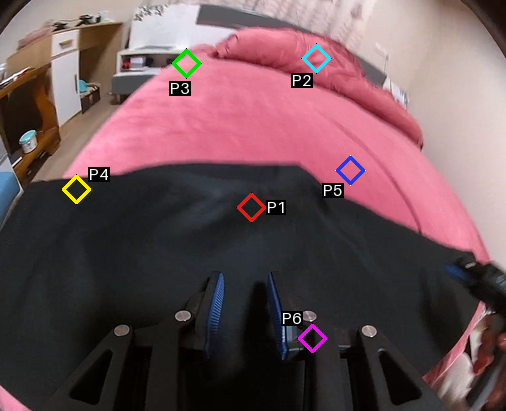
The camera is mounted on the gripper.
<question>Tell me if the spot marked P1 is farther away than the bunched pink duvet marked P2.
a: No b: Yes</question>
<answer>a</answer>
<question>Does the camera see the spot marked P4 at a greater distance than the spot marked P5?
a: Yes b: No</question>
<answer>b</answer>
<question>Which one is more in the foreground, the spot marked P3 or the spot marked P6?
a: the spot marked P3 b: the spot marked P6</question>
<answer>b</answer>
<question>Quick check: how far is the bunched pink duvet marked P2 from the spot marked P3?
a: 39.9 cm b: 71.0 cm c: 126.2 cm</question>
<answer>b</answer>
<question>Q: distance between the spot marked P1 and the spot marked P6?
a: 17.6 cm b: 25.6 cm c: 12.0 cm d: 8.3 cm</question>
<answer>c</answer>
